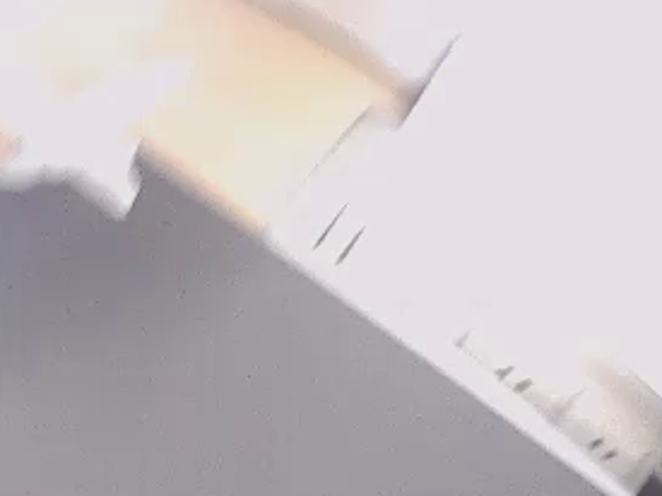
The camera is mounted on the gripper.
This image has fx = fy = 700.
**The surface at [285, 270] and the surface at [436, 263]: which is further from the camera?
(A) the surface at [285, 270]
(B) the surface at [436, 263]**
B

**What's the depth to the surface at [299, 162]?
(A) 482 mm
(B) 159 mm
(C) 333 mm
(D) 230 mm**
C

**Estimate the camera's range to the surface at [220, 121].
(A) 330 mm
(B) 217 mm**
A

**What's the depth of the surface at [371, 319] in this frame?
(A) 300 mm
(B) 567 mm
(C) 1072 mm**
A

